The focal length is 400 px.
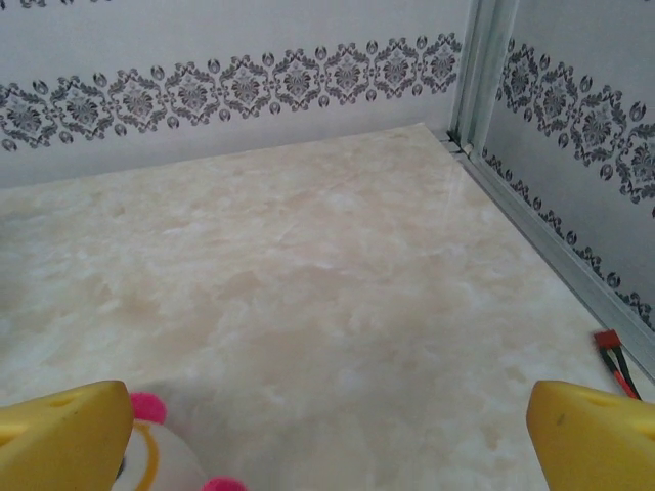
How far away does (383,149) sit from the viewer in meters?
0.479

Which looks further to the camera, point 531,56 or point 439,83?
point 439,83

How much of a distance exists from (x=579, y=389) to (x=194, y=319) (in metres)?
0.274

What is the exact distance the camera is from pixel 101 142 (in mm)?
461

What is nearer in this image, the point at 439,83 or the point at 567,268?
the point at 567,268

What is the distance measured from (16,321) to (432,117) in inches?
19.59

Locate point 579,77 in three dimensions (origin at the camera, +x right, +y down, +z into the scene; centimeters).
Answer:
(22.9, -15.7, 36.2)

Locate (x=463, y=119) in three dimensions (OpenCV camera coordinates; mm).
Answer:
(175, -169, 517)

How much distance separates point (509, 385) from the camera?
258mm

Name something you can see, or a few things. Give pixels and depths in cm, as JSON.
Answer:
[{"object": "plush toy", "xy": [169, 460], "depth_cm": 18.2}]

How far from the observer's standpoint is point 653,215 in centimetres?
31.6

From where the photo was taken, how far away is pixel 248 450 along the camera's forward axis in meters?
0.236

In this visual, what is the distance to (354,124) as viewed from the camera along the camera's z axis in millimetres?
514

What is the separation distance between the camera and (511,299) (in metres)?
0.310

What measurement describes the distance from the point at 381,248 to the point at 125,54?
32.9 centimetres

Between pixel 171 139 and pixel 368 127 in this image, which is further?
pixel 368 127

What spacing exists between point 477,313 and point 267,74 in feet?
1.120

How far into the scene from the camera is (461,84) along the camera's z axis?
504mm
